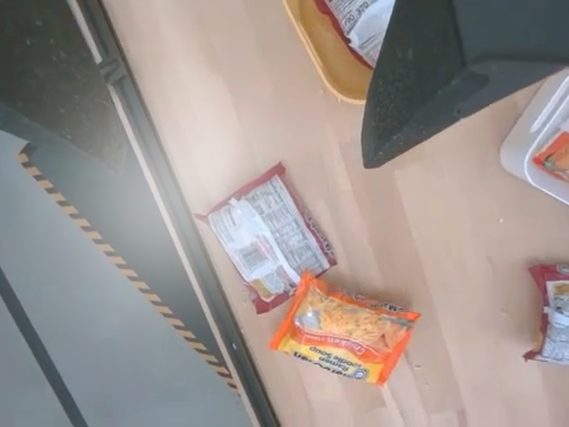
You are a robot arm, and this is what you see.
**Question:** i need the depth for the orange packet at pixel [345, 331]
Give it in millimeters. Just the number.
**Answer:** 433

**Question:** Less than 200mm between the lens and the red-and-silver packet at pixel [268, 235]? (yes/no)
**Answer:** no

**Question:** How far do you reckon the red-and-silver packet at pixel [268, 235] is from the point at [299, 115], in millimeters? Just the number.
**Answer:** 137

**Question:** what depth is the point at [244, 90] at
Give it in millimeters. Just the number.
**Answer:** 431

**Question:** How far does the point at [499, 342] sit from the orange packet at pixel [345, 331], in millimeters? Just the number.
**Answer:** 194

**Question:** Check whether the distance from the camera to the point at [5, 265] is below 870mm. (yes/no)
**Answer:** no

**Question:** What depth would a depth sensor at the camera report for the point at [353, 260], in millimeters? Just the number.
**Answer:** 461

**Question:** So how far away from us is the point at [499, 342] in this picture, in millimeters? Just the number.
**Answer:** 463

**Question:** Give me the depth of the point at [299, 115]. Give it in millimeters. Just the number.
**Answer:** 430

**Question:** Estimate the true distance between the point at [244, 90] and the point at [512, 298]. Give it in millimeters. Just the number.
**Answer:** 389

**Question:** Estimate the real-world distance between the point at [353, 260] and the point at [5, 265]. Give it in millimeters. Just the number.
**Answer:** 1628

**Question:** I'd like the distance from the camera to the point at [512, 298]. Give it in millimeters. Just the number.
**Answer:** 448

